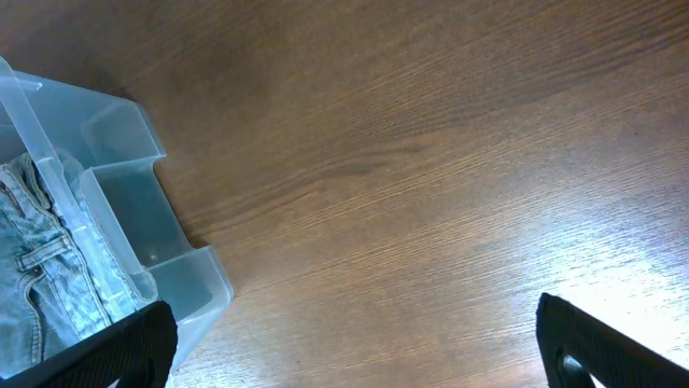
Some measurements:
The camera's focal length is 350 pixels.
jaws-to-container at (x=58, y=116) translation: Left: 24.8 cm, up: 0.6 cm, forward: 22.7 cm.
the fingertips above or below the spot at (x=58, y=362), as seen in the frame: Above.
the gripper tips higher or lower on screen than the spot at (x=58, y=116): Lower.
